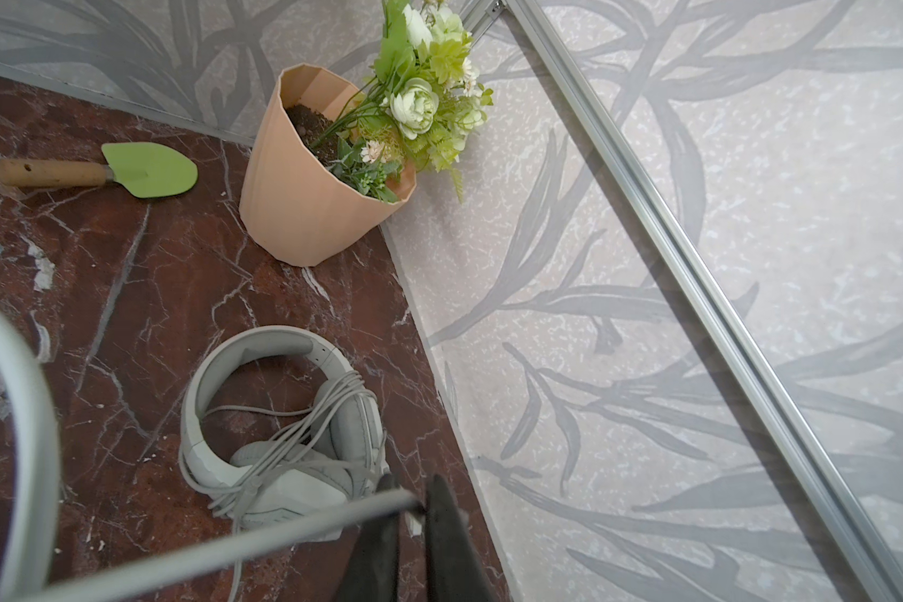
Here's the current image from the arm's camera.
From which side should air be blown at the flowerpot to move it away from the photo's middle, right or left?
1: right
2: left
1: right
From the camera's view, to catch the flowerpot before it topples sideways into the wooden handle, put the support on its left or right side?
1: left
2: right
1: left
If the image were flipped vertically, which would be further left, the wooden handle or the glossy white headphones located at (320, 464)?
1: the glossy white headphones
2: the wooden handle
2: the wooden handle
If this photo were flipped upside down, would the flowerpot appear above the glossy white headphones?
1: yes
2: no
2: no
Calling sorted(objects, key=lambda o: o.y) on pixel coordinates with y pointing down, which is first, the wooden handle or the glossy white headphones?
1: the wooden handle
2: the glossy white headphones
1: the wooden handle
